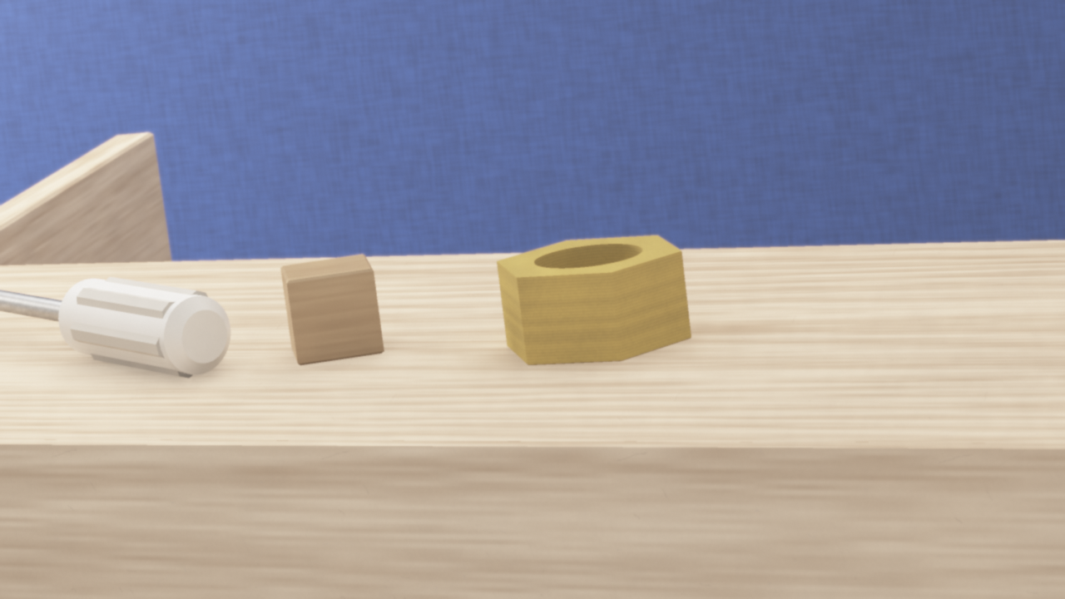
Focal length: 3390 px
<question>Let me know the depth of pixel <90, 585>. Answer in a sentence.</question>
<answer>I'd say 748 millimeters.</answer>
<question>I wonder if the screwdriver at <135, 324> is further away from the camera than pixel <313, 247>.</question>
<answer>no</answer>
<question>Quick one: depth of the cube at <332, 309>? Answer in a sentence.</question>
<answer>I'd estimate 789 millimeters.</answer>
<question>What's the distance from my viewpoint to the nut at <594, 299>? Tell me briefly.</question>
<answer>Estimated at 754 millimeters.</answer>
<question>How far does pixel <478, 567> lie from the point of view of this shot? Tell me briefly.</question>
<answer>Roughly 703 millimeters from the viewpoint.</answer>
<question>How much farther off is pixel <1044, 233> than pixel <445, 536>? Tell me briefly.</question>
<answer>Around 742 millimeters, I think.</answer>
<question>Is the camera more than 3000 millimeters away from pixel <28, 146>?</question>
<answer>no</answer>
<question>please estimate depth for pixel <142, 466>
Answer in a sentence.</question>
<answer>That's 734 millimeters.</answer>
